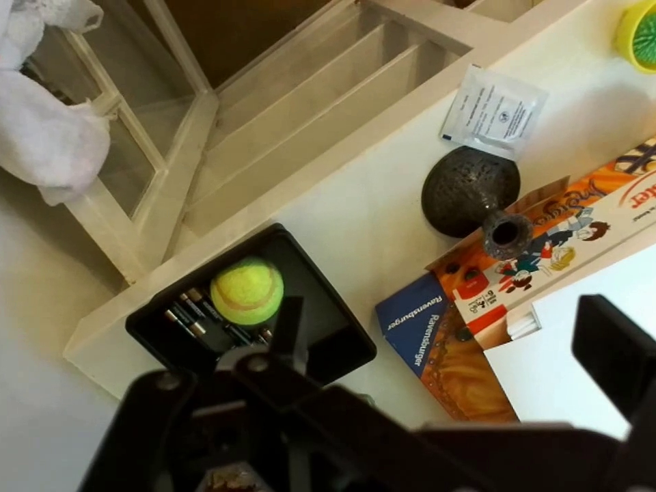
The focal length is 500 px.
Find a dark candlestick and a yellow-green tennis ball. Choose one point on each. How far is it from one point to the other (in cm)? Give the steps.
Dark candlestick: at (473, 192), depth ≈ 44.8 cm
Yellow-green tennis ball: at (248, 290), depth ≈ 43.7 cm
Difference in the image plane ≈ 21.7 cm
Depth difference = 44.8 - 43.7 = 1.1 cm
Straight-line distance = sqrt(difference in the image plane^2 + depth difference^2) = sqrt(21.7^2 + 1.1^2) = 21.7 cm
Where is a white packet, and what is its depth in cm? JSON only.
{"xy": [495, 113], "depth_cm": 42.6}
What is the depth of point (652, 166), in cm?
42.9
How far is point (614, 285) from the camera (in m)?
0.387
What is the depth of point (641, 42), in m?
0.395
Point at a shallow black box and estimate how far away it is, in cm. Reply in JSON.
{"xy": [325, 347], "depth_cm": 51.3}
